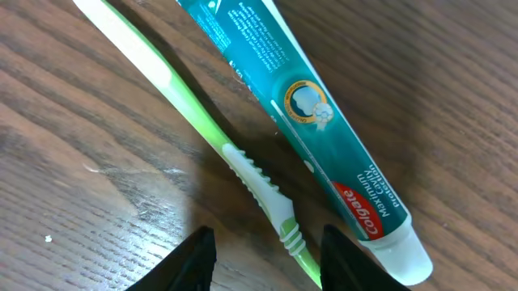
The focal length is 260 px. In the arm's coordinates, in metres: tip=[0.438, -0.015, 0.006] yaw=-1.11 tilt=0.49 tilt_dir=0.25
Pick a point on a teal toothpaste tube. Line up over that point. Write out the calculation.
Teal toothpaste tube: pixel (244, 25)
Where the gripper would land: (254, 227)
Error right in the picture ≈ -0.006 m
Error up in the picture ≈ 0.079 m
Picture right, in the arm's axes = (cos(yaw), sin(yaw)) = (cos(-1.11), sin(-1.11)) = (0.445, -0.896)
Picture up, in the arm's axes = (-sin(yaw), cos(yaw)) = (0.896, 0.445)
Move = error right * picture right + error up * picture up = -0.006 * (0.445, -0.896) + 0.079 * (0.896, 0.445) = (0.068, 0.041) m
New position = tip + move = (0.438, -0.015) + (0.068, 0.041) = (0.506, 0.026) m
Distance to move = sqrt(0.068^2 + 0.041^2) = 0.079 m
Lined up to begin with (within 0.02 m)? 0.079 >= 0.02, so no
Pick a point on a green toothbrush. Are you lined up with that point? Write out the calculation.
Green toothbrush: pixel (119, 31)
Where the gripper would land: (254, 227)
Error right in the picture ≈ -0.053 m
Error up in the picture ≈ 0.076 m
Picture right, in the arm's axes = (cos(yaw), sin(yaw)) = (cos(-1.11), sin(-1.11)) = (0.445, -0.896)
Picture up, in the arm's axes = (-sin(yaw), cos(yaw)) = (0.896, 0.445)
Move = error right * picture right + error up * picture up = -0.053 * (0.445, -0.896) + 0.076 * (0.896, 0.445) = (0.045, 0.081) m
New position = tip + move = (0.438, -0.015) + (0.045, 0.081) = (0.483, 0.066) m
Distance to move = sqrt(0.045^2 + 0.081^2) = 0.093 m
Lined up (within 0.02 m)? 0.093 >= 0.02, so no
